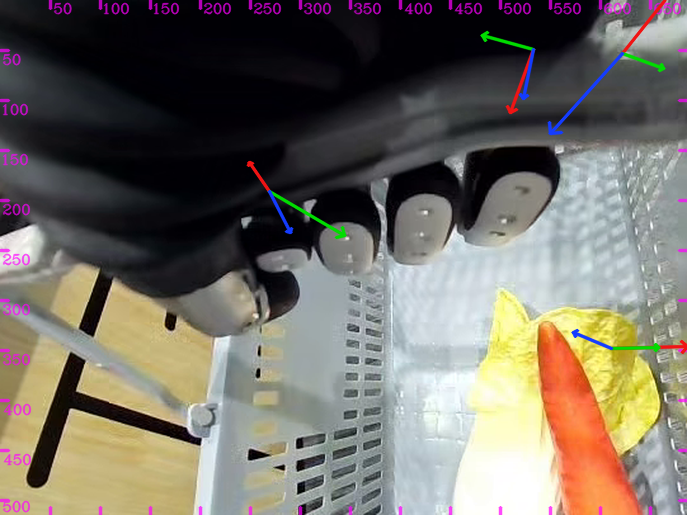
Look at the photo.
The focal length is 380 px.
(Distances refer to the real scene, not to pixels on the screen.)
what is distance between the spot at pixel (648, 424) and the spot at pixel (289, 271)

Around 25.8 centimeters

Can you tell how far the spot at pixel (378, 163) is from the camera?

Around 6.8 centimeters

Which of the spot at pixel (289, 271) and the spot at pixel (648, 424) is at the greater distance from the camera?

The spot at pixel (648, 424)

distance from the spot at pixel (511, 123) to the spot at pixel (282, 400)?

Around 20.9 centimeters

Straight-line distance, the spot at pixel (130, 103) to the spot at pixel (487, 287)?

Around 31.1 centimeters

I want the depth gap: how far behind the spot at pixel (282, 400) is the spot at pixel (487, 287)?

Around 9.0 centimeters

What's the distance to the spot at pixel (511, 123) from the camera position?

Around 6.3 centimeters

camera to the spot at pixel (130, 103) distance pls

Around 4.8 centimeters

